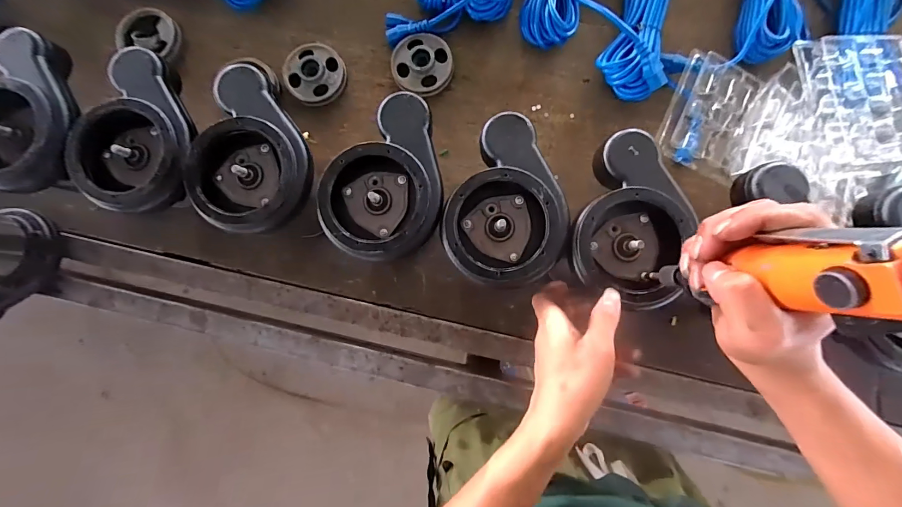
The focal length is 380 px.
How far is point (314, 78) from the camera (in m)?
0.552
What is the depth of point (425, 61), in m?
0.543
